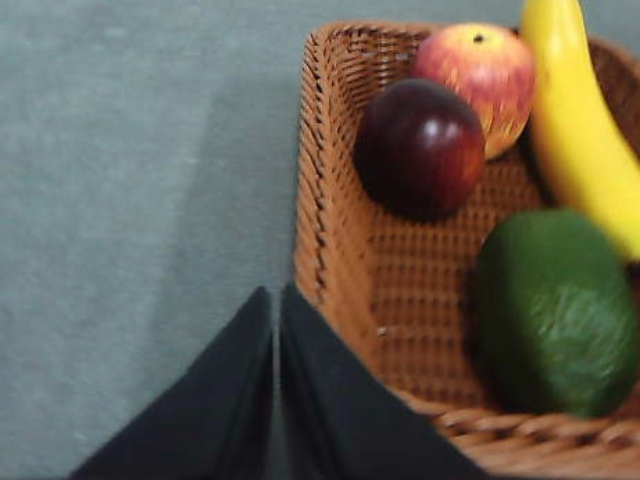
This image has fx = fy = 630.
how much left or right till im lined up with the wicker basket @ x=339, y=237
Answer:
23 millimeters to the right.
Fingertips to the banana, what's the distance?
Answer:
260 millimeters.
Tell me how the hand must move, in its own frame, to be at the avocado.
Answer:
92 millimeters to the right / 52 millimeters down / 74 millimeters forward.
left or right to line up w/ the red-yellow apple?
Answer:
Right.
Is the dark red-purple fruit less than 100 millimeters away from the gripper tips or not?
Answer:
No.
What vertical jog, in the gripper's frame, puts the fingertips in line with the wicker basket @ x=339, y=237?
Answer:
45 millimeters down.
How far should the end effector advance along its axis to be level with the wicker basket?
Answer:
111 millimeters.
